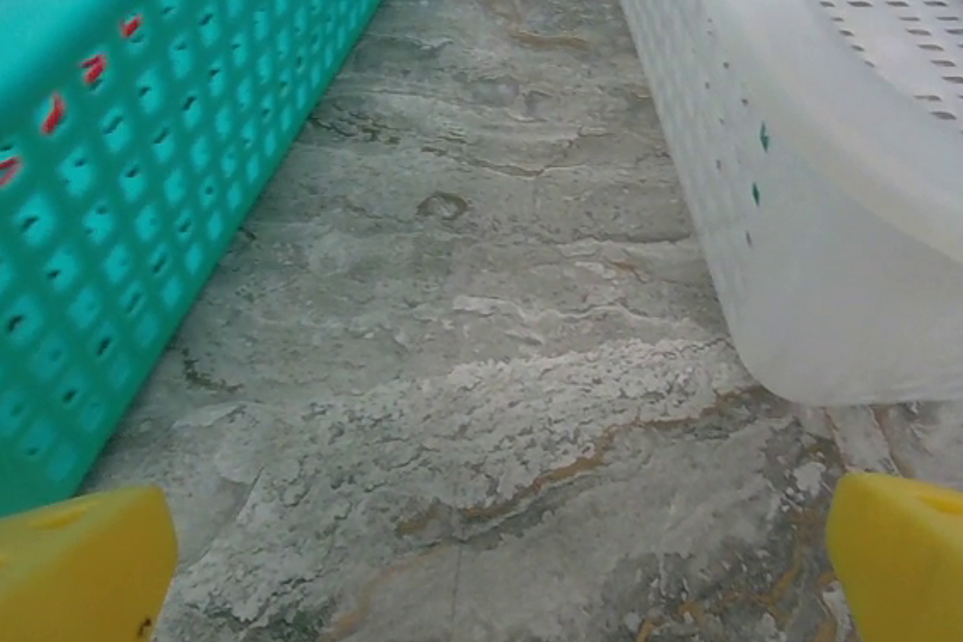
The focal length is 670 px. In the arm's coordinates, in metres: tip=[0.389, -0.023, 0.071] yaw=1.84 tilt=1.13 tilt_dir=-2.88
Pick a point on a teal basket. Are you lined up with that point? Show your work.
Teal basket: pixel (151, 72)
Spot straight below the gripper: (498, 605)
Offset right in the picture: about -0.061 m
Offset up in the picture: about 0.069 m
Picture right, in the arm's axes = (cos(yaw), sin(yaw)) = (cos(1.84), sin(1.84)) = (-0.266, 0.964)
Picture up, in the arm's axes = (-sin(yaw), cos(yaw)) = (-0.964, -0.266)
Move = offset right * picture right + offset up * picture up = -0.061 * (-0.266, 0.964) + 0.069 * (-0.964, -0.266) = (-0.050, -0.077) m
New position = tip + move = (0.389, -0.023) + (-0.050, -0.077) = (0.339, -0.100) m
Distance to move = sqrt((-0.050)^2 + (-0.077)^2) = 0.092 m
Lined up (within 0.02 m)? 0.092 >= 0.02, so no
